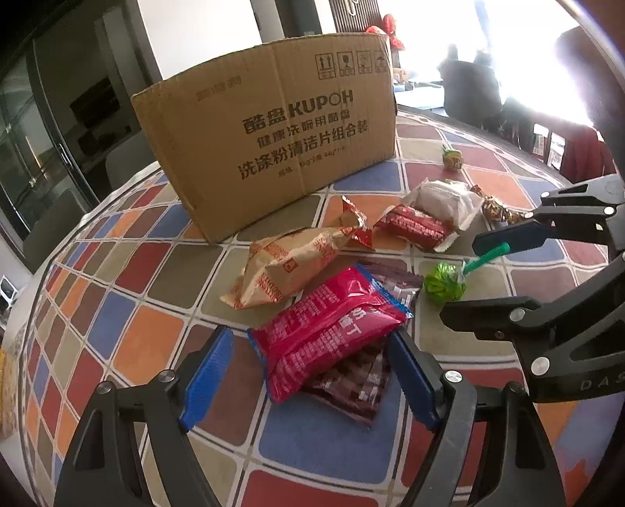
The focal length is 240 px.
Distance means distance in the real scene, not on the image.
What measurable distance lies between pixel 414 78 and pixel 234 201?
323.0 centimetres

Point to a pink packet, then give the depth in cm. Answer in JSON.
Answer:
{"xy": [324, 332], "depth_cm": 11.1}

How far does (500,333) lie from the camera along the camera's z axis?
74 mm

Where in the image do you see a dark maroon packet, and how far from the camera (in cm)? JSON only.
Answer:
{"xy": [352, 386], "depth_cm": 10.7}

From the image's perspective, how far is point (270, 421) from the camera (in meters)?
0.108

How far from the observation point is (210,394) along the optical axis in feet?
0.262

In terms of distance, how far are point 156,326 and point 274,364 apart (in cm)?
12.0

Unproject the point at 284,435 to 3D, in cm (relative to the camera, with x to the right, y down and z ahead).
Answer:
(-1.3, 8.9, 10.2)

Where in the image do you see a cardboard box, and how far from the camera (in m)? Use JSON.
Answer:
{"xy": [270, 129], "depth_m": 0.162}

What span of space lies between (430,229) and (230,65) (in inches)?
7.04

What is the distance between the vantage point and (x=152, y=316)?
169mm

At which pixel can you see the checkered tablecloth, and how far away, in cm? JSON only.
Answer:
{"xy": [149, 343], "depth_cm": 15.3}

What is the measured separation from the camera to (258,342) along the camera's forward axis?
0.127 metres

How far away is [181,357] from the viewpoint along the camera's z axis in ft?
0.463

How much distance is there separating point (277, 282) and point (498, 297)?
0.466 feet

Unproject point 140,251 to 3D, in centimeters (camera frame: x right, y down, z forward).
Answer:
(-20.5, -1.7, 23.8)

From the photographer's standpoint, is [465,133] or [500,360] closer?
[500,360]

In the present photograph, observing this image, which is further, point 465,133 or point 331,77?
point 465,133

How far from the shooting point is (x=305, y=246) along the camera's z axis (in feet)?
0.410

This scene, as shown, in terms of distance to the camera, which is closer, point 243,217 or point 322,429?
point 322,429

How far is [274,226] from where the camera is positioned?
209 mm
